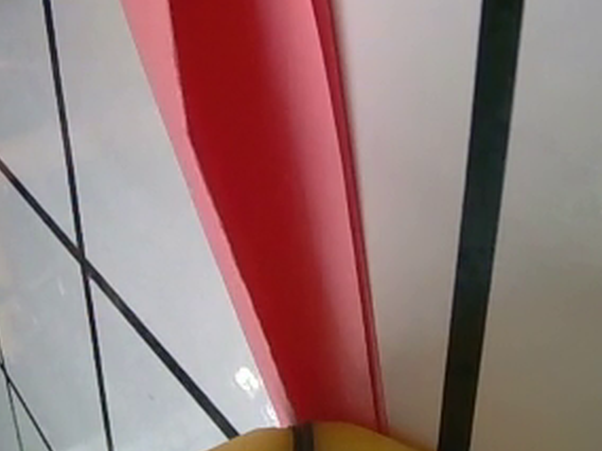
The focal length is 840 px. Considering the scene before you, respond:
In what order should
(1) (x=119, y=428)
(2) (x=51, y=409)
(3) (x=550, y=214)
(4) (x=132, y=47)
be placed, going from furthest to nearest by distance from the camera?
1. (2) (x=51, y=409)
2. (1) (x=119, y=428)
3. (4) (x=132, y=47)
4. (3) (x=550, y=214)

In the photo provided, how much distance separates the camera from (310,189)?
0.085 m

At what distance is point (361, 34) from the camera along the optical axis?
0.073 m

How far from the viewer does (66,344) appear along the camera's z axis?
202 millimetres

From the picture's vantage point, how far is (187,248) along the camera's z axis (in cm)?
12.1

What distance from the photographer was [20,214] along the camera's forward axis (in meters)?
0.203

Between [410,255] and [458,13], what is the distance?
2.4 centimetres

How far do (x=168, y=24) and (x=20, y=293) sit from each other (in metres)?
0.162

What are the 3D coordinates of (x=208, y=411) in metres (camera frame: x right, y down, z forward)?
(-0.015, 0.029, 0.134)

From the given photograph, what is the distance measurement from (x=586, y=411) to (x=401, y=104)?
0.029 meters

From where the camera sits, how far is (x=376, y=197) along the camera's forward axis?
7.9 cm

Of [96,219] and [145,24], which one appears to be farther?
[96,219]

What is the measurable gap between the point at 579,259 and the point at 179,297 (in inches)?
3.14

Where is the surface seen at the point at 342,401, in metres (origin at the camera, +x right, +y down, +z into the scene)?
(0.004, 0.019, 0.093)

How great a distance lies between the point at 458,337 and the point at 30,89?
0.118 meters

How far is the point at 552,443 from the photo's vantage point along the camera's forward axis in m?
0.070

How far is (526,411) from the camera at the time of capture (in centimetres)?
7.1

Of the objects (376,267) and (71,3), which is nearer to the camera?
(376,267)

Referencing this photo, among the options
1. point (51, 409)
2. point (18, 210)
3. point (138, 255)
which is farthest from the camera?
point (51, 409)

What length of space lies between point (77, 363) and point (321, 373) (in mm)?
120

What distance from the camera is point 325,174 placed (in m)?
0.082

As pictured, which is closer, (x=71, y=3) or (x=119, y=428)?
(x=71, y=3)

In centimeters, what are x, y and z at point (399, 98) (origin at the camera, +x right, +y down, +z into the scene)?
(0.9, -1.1, 7.2)
